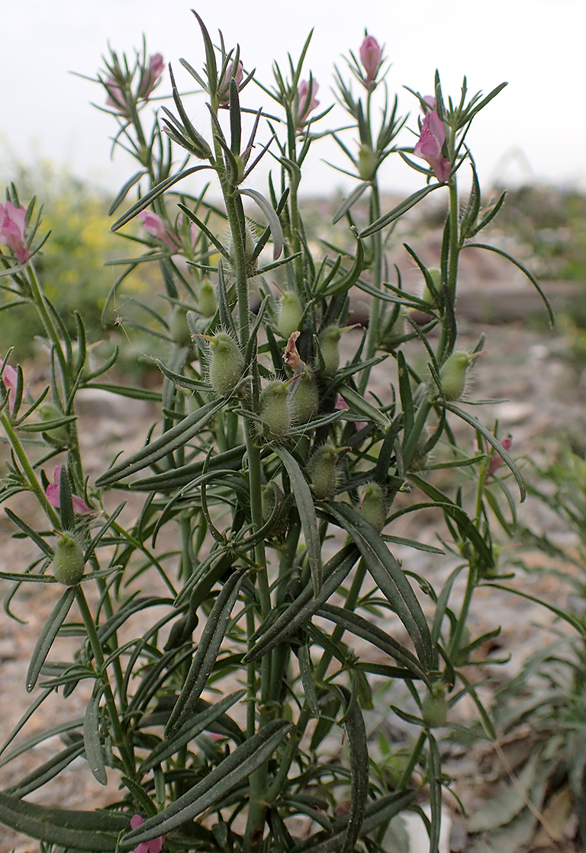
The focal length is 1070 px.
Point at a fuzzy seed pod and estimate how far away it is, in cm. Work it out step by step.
Pixel: (224, 363)
Edges: (223, 331), (226, 396)
Size in pixels = sqrt((226 - 223)^2 + (396 - 331)^2) = 65 px
Physical size: about 1.0 cm
Depth = focal length * physical size / size in pixels = 1070 * 1.0 / 65 = 16.5 cm
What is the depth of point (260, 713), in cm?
20.6
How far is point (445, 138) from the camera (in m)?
0.18
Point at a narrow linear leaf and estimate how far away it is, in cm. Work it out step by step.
Pixel: (387, 577)
Edges: (342, 503), (431, 665)
Size in pixels = sqrt((431 - 342)^2 + (665 - 503)^2) = 185 px
Physical size: about 3.1 cm
Depth = focal length * physical size / size in pixels = 1070 * 3.1 / 185 = 17.9 cm
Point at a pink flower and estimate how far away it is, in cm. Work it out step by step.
Pixel: (433, 145)
Edges: (427, 111), (440, 183)
Size in pixels = sqrt((440 - 427)^2 + (183 - 111)^2) = 73 px
Physical size: about 1.2 cm
Depth = focal length * physical size / size in pixels = 1070 * 1.2 / 73 = 17.6 cm
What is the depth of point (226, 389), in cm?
17.0
